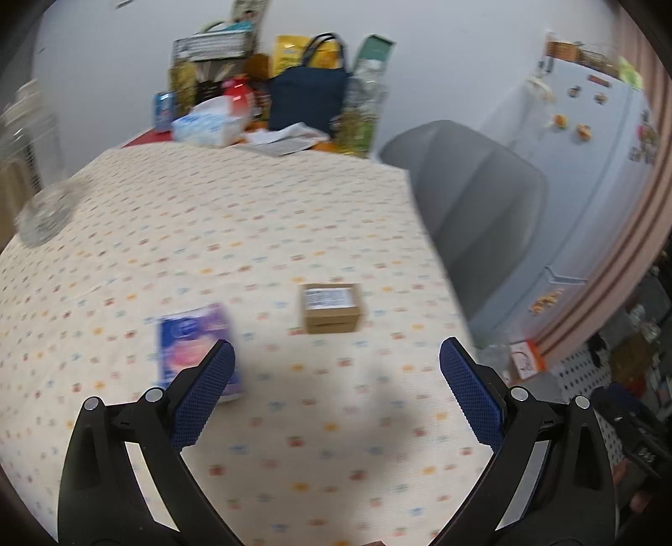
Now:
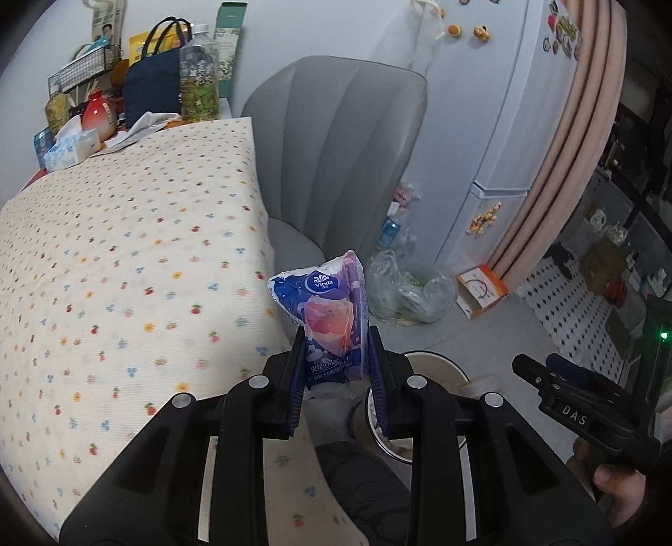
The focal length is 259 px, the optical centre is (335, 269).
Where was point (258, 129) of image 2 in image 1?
hidden
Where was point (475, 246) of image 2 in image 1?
[529, 322]
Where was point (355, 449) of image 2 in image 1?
hidden
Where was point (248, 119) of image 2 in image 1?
[404, 172]
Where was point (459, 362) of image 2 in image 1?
hidden
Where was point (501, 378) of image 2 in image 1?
hidden
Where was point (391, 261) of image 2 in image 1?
hidden
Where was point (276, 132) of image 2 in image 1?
hidden
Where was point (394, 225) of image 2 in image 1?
hidden
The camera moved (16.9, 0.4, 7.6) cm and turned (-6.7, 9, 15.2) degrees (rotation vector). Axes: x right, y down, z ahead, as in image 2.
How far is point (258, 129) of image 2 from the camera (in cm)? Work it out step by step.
Same point in image 1: hidden, so can't triangulate
Depth by eye: about 57.4 cm
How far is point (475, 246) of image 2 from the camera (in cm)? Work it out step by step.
Same point in image 1: (529, 322)
Lens distortion: too large to triangulate
Depth by eye: about 102.6 cm
